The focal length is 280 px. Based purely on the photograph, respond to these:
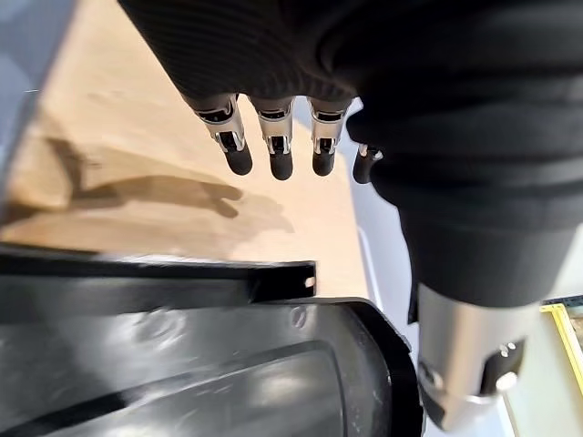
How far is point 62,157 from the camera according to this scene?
0.462 feet

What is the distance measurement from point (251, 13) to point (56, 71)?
15.7 cm

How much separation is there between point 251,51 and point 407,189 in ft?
0.161

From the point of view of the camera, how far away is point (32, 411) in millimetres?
75

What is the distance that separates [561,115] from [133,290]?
0.136 metres

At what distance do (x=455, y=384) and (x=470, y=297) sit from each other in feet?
0.091

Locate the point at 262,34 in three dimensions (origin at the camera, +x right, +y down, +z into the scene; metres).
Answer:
(-0.008, -0.044, 0.063)

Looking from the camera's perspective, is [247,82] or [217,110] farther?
[217,110]

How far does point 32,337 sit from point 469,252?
0.403 feet

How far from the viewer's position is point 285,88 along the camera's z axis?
0.085 metres

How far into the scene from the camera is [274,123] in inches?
5.74

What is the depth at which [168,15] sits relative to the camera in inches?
2.45

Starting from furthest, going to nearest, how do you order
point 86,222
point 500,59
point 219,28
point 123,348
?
point 86,222 → point 123,348 → point 219,28 → point 500,59

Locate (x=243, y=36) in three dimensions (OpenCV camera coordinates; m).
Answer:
(-0.012, -0.045, 0.065)

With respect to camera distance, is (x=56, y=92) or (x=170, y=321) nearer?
(x=170, y=321)

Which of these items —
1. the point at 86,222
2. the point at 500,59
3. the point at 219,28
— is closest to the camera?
the point at 500,59

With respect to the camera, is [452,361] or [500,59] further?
[452,361]

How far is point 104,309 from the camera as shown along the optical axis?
0.106m

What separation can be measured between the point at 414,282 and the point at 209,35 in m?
0.076

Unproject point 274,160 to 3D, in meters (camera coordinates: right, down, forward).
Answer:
(-0.014, -0.046, 0.174)

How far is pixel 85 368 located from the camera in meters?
0.085

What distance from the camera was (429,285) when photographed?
66 millimetres

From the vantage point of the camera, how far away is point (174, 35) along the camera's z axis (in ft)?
0.221
